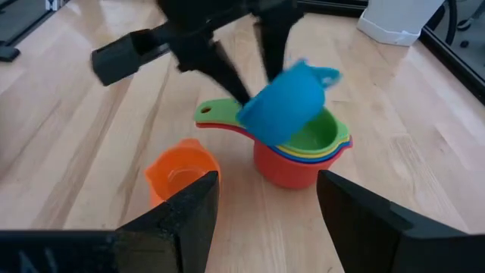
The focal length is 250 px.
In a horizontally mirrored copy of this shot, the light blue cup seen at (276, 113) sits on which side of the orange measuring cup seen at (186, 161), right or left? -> left
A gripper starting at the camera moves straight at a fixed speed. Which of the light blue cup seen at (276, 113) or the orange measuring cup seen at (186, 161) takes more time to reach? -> the orange measuring cup
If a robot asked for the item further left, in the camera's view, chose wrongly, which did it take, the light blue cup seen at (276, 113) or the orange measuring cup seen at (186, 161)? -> the light blue cup
